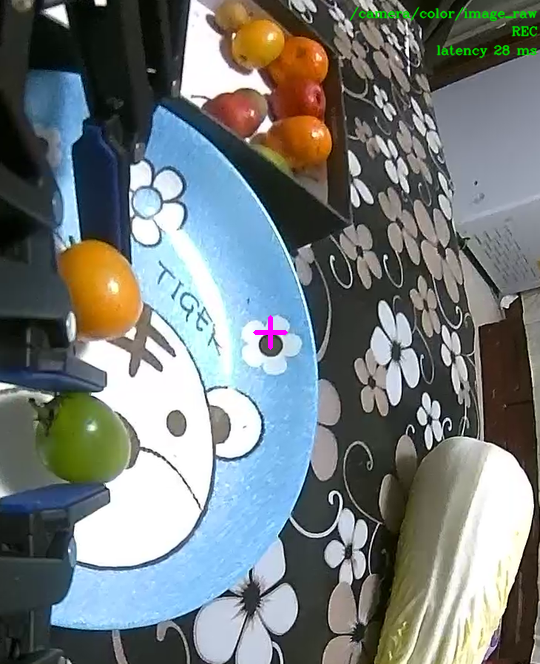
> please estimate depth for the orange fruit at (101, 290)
16.8 cm.
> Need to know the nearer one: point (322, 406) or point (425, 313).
Point (322, 406).
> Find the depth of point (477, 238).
197.2 cm.
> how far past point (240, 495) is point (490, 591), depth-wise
6.3 cm.
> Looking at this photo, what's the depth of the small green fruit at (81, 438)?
13.2 cm.
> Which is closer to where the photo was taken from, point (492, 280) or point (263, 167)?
Point (263, 167).
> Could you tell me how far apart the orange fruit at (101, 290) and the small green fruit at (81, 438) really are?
5.4 cm.
